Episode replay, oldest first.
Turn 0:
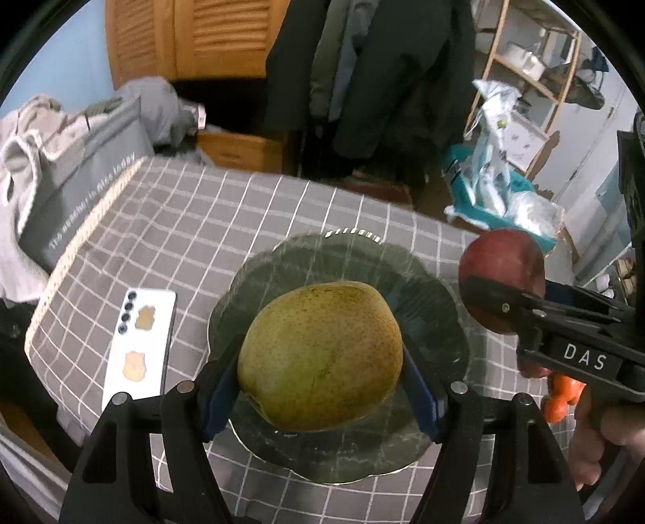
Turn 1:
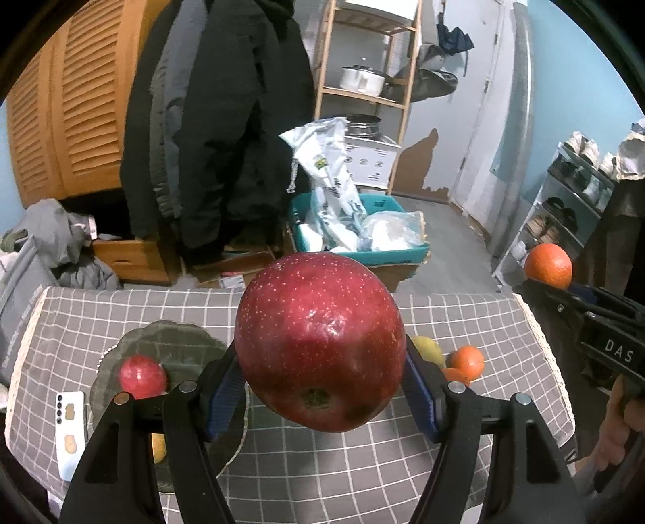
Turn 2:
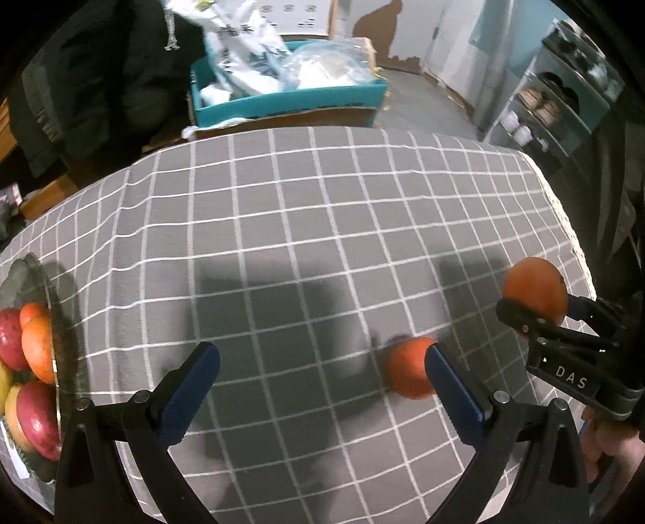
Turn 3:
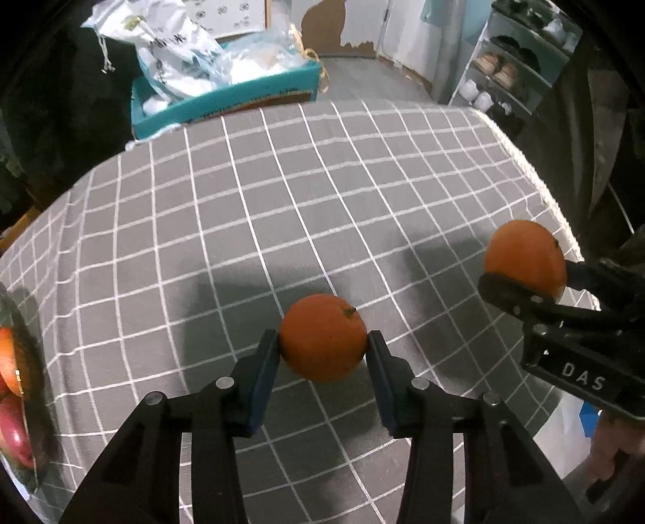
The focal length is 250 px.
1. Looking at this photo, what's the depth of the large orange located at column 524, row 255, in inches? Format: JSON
{"value_in": 4.1}
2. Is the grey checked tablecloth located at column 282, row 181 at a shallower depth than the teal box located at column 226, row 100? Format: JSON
{"value": true}
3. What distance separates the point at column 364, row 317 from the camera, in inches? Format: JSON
{"value_in": 6.9}
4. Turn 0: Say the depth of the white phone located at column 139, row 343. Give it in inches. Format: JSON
{"value_in": 8.0}
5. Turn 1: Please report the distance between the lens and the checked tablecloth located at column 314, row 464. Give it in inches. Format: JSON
{"value_in": 8.9}
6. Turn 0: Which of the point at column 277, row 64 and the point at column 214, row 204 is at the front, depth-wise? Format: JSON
{"value": "point at column 214, row 204"}
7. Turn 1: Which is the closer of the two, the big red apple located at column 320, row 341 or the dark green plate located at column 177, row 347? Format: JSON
{"value": "big red apple"}
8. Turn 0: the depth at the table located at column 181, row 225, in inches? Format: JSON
{"value_in": 11.8}
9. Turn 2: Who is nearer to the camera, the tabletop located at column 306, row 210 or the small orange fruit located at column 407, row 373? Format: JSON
{"value": "small orange fruit"}
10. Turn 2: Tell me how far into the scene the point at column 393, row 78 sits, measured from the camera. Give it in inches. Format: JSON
{"value_in": 44.5}
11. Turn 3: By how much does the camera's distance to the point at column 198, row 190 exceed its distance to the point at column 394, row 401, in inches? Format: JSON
{"value_in": 4.9}
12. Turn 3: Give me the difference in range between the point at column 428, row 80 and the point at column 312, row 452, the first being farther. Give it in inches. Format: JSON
{"value_in": 38.3}
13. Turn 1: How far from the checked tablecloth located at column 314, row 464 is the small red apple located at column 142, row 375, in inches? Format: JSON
{"value_in": 9.5}
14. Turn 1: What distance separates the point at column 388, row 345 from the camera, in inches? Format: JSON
{"value_in": 3.0}
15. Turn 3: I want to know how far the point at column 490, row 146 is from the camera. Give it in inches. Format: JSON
{"value_in": 10.3}
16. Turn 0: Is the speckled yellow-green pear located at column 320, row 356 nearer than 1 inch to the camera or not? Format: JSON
{"value": false}
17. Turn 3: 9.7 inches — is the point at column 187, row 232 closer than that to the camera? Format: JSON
{"value": true}
